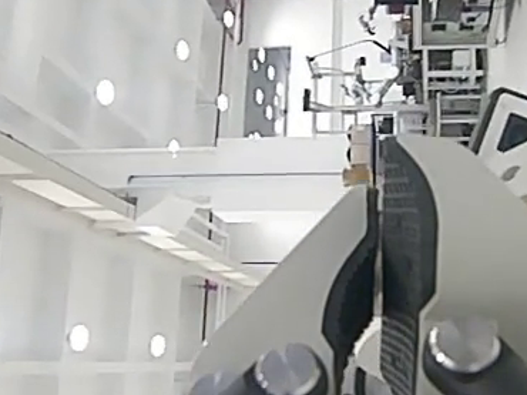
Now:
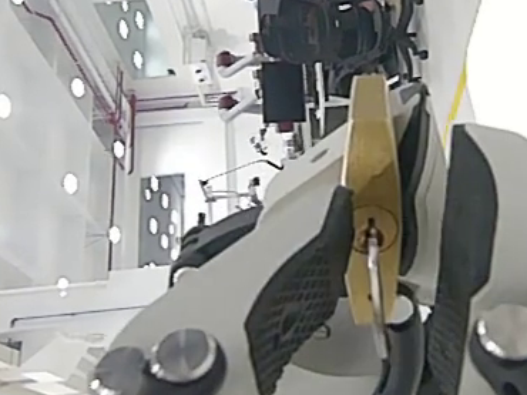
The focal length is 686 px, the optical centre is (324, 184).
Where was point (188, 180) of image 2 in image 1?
[295, 54]
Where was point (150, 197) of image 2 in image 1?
[257, 68]
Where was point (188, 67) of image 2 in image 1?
out of view
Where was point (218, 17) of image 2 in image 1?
out of view
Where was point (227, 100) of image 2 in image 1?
out of view
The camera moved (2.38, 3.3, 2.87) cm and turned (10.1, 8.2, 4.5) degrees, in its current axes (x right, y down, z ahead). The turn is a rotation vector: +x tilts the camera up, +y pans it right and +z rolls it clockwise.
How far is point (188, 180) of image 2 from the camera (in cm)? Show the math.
In image 1: (295, 54)
Lens distortion: small
Without the rotation = (295, 54) rotated by (-10.1, -8.2, -4.5) degrees = (191, 182)
Parallax in x = 191 - 188 = 3 px, too small to triangulate
Depth by eye ≈ 723.5 cm
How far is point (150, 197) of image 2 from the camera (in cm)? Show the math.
In image 1: (257, 68)
Lens distortion: small
Without the rotation = (257, 68) rotated by (-10.1, -8.2, -4.5) degrees = (153, 198)
Parallax in x = 153 - 150 = 3 px, too small to triangulate
Depth by eye ≈ 718.2 cm
